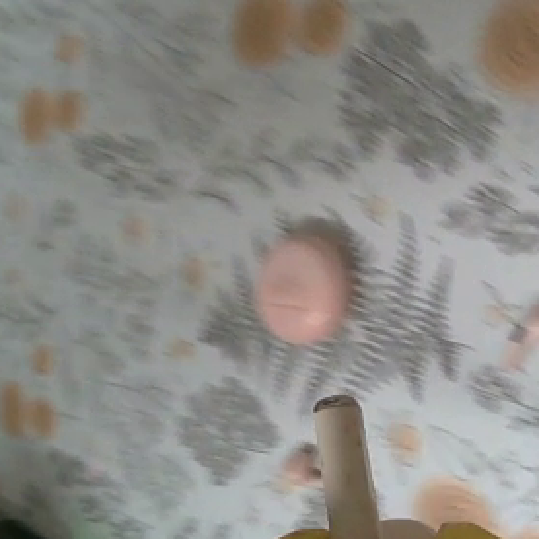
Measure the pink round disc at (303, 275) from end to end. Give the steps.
Physical size ≈ 4.7 cm
Opposite edges: (303, 238), (303, 345)
Size in pixels = 345 - 238 = 107 px
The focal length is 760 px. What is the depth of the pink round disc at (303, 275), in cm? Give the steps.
Distance = focal length * physical size / size in pixels = 760 * 4.7 / 107 = 33.4 cm
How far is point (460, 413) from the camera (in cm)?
30.6
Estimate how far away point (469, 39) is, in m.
0.301
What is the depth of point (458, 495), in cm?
30.7
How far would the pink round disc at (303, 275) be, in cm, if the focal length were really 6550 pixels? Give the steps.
Distance = focal length * physical size / size in pixels = 6550 * 4.7 / 107 = 287.7 cm
